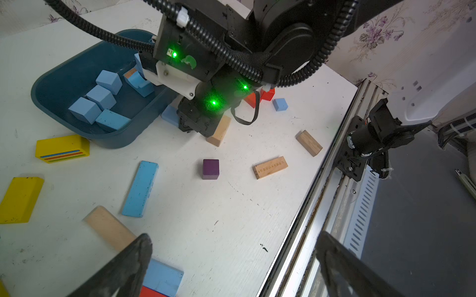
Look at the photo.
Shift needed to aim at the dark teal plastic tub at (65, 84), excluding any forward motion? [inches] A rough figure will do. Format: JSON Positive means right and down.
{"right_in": -12, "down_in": -2}
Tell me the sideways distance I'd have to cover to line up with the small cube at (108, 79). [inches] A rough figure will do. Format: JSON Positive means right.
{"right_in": -10}
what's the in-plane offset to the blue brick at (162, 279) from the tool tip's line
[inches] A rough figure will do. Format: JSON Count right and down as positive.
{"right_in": -4, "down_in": 7}
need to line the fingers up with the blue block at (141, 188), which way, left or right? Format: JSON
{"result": "left"}
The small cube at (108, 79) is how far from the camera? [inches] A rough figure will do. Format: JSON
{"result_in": 13}
